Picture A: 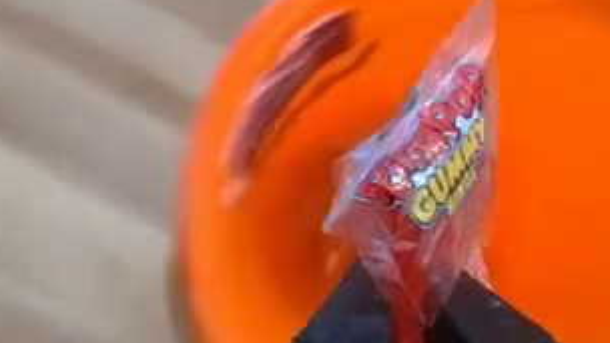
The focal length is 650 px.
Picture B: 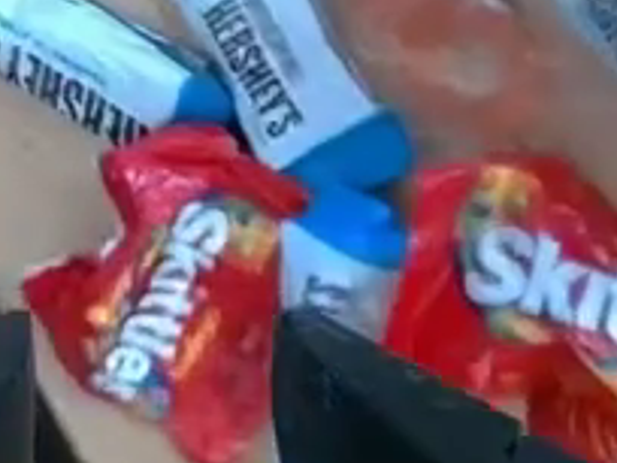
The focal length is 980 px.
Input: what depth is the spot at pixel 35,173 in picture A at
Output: ~0.297 metres
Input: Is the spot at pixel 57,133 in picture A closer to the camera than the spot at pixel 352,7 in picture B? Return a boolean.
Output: false
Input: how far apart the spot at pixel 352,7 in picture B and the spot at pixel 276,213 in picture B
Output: ~0.045 metres
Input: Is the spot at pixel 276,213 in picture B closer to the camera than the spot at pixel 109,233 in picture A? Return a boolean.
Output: true
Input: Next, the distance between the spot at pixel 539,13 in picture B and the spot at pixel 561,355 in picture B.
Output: ~0.063 metres
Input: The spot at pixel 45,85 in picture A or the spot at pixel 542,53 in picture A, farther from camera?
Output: the spot at pixel 45,85 in picture A
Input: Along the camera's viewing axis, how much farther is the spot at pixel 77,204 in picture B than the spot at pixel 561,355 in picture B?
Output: ~0.058 metres
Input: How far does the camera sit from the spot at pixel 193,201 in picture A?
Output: ~0.170 metres
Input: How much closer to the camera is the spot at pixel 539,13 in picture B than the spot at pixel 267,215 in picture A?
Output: 0.074 metres
